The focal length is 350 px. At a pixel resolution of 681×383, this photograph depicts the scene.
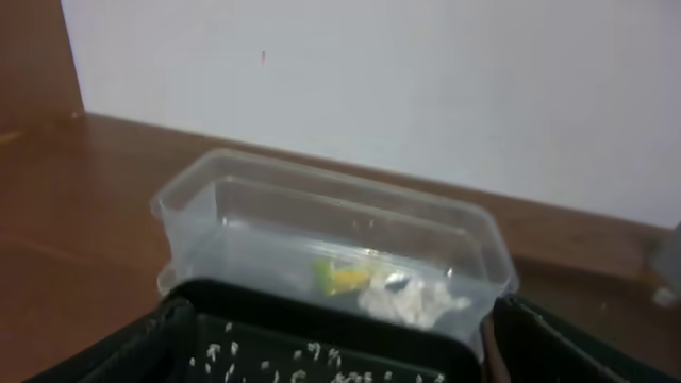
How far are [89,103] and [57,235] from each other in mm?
390

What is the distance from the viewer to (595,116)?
55.5 centimetres

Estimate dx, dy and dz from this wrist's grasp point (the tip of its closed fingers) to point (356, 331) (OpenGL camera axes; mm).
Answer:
(13, -92, -215)

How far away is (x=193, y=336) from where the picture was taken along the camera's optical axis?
0.095 metres

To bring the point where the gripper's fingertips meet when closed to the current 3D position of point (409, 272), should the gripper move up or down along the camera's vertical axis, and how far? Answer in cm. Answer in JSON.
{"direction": "down", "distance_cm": 3.2}

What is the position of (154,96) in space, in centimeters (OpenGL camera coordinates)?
(-34.8, 17.7, -63.3)

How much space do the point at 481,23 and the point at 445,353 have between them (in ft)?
1.508

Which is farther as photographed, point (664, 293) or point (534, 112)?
point (534, 112)

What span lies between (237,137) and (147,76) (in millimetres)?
190

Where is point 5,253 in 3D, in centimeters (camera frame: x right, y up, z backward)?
(-34.3, -6.3, -34.8)

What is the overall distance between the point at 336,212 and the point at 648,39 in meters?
0.517

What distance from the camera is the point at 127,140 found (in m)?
0.595

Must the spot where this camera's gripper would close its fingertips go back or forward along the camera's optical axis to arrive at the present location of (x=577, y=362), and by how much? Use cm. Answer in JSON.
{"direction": "back", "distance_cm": 3.3}

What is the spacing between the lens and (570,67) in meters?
0.524

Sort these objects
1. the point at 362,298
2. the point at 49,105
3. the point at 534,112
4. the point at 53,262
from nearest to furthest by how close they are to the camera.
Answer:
the point at 362,298
the point at 53,262
the point at 534,112
the point at 49,105

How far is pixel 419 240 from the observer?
1.334 ft

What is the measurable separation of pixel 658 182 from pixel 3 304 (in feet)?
2.965

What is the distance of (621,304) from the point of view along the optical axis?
0.434m

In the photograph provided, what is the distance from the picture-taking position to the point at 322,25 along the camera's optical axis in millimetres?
540

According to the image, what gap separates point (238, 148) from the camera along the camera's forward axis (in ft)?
2.095

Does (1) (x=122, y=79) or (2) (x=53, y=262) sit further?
(1) (x=122, y=79)

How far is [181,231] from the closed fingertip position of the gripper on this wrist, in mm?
247

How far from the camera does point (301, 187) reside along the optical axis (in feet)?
1.332

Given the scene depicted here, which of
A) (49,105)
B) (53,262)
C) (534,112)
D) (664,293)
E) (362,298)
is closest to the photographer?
(362,298)

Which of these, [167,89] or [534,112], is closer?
[534,112]

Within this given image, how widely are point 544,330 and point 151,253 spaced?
407 mm

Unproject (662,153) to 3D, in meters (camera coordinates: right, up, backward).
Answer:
(0.532, 0.064, -0.570)
